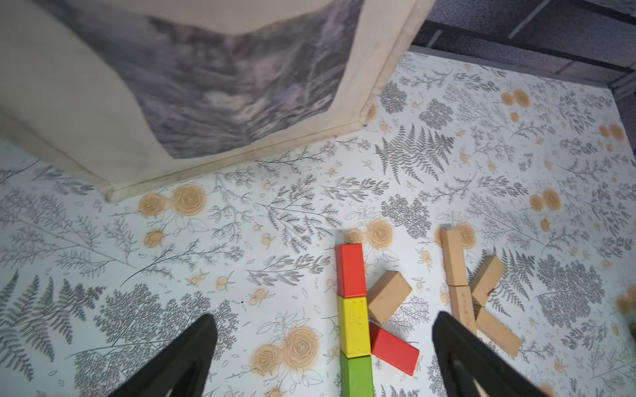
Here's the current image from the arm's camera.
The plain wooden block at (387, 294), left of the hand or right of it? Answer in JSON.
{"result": "right"}

